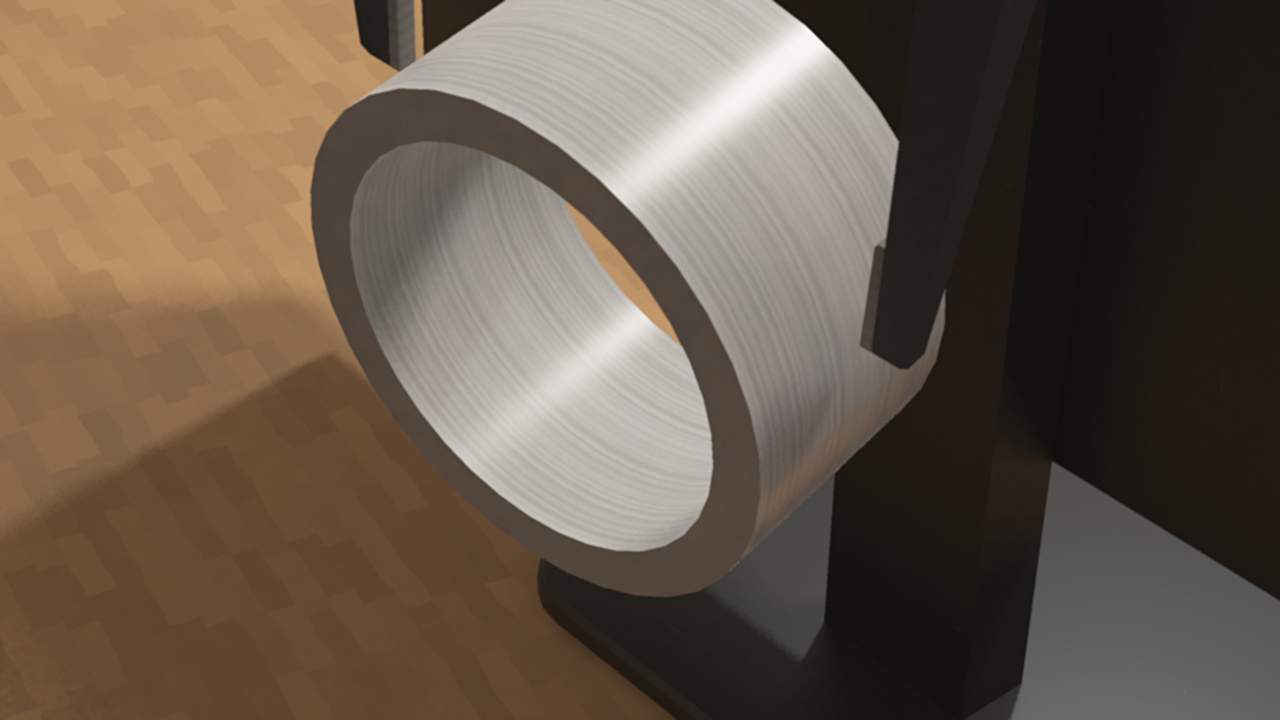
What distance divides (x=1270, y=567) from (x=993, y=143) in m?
0.126

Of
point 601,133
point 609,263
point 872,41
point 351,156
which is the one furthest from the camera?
point 609,263

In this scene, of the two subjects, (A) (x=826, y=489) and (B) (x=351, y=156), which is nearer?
(B) (x=351, y=156)

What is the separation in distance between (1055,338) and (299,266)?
0.353 metres

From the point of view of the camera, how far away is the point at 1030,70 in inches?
22.23

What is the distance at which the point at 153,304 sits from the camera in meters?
0.865

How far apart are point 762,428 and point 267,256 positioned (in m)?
0.560

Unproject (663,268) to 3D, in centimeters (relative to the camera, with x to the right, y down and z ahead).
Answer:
(0.3, -1.3, 34.7)

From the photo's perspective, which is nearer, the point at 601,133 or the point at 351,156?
the point at 601,133

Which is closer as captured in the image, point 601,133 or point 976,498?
point 601,133

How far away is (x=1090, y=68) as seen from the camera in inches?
22.69

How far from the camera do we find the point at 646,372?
0.434 meters

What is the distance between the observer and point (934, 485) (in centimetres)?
64.8

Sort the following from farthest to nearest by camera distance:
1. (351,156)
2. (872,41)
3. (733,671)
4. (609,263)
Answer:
1. (609,263)
2. (733,671)
3. (872,41)
4. (351,156)

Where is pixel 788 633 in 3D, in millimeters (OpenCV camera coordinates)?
(43, 79, 708)

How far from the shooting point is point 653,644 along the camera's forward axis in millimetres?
703

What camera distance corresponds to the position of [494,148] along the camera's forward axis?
1.175ft

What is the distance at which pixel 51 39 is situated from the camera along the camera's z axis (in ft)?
3.384

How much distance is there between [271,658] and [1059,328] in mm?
251

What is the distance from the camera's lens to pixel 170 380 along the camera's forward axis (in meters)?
0.826

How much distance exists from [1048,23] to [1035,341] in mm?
93

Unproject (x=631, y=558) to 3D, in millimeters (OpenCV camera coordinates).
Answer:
(-1, 32, 396)

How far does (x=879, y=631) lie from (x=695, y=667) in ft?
0.175
